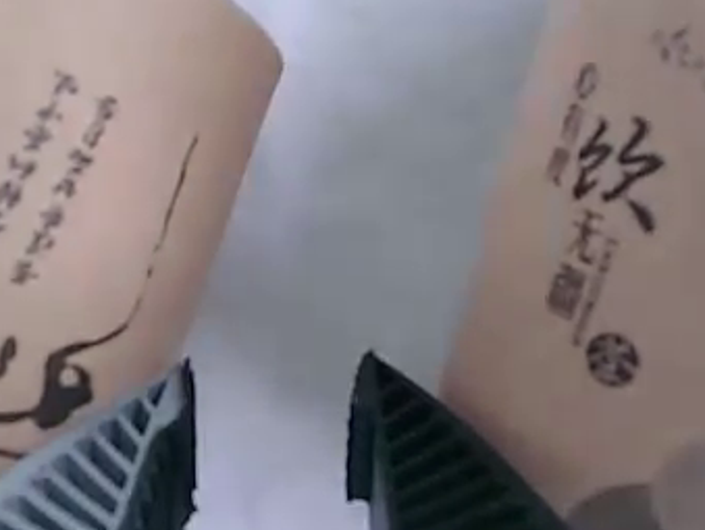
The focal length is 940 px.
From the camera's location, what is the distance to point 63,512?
0.402 ft

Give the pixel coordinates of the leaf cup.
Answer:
(685, 250)

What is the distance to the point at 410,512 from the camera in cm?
13.1

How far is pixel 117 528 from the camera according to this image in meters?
0.12

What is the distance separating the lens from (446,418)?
0.14 m

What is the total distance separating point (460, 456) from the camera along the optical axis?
14.0cm
